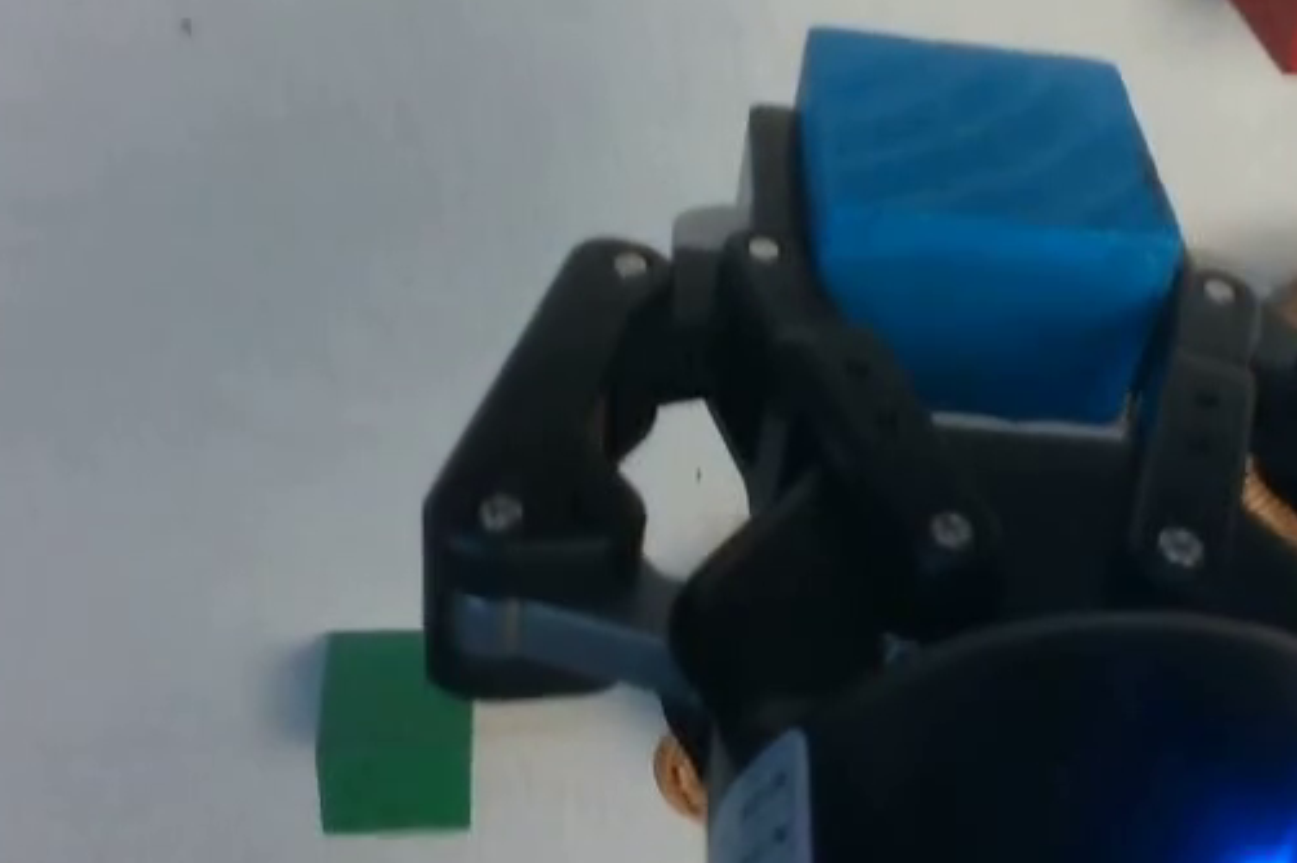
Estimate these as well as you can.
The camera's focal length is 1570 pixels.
Input: Which direction, left or right, would a camera pan that heads away from the green cube @ (396, 740)?
Output: right
Input: For someone standing in front of the camera and facing it, is the green cube @ (396, 740) to their left or right?
Output: right
